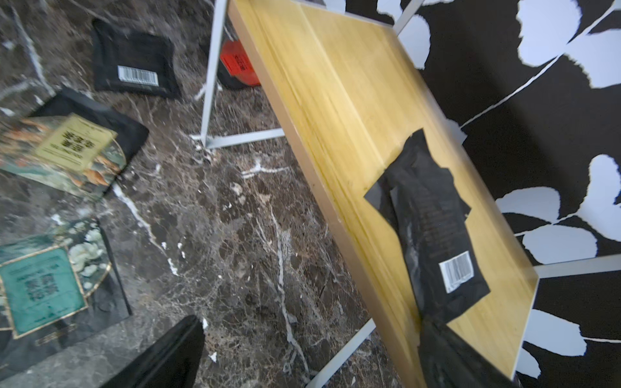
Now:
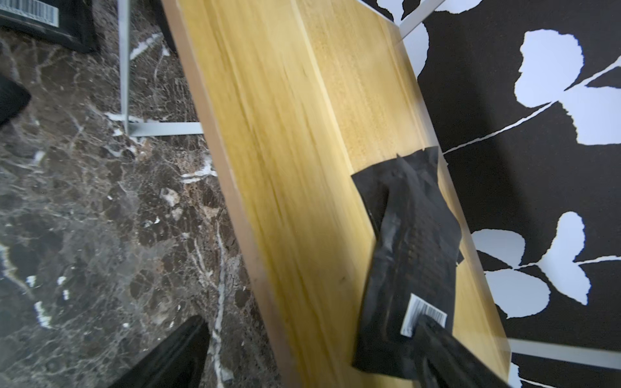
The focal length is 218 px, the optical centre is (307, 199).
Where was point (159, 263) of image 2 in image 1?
[235, 234]
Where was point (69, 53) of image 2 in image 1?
[165, 99]
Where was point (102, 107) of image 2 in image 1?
[187, 131]
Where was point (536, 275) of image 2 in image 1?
[578, 225]
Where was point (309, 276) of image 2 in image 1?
[344, 183]
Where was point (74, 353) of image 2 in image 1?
[193, 292]
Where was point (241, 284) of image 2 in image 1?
[293, 251]
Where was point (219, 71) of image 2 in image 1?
[280, 79]
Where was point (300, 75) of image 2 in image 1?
[323, 75]
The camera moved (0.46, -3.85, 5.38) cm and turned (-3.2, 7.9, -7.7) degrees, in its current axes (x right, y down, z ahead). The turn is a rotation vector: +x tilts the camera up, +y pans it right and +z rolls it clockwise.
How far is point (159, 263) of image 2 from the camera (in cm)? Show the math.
Same point in image 1: (235, 234)
Lens distortion: small
With the camera's turn undone = (235, 234) rotated by (3.2, -7.9, 7.7) degrees = (197, 211)
Parallax in y = 211 − 263 = -52 px
Pixels from centre = 211 − 199 = 12 px
Depth = (focal length × move down − pixels from centre × move ahead) / parallax = (218 × (-3.85) − 12 × 5.38) / (-52) = (-839.3 − 64.56) / (-52) = -903.86 / (-52) = 17.4 cm
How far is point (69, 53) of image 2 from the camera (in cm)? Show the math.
Same point in image 1: (165, 99)
Lens distortion: small, but non-square pixels can throw off triangulation
Depth by eye ≈ 17.6 cm
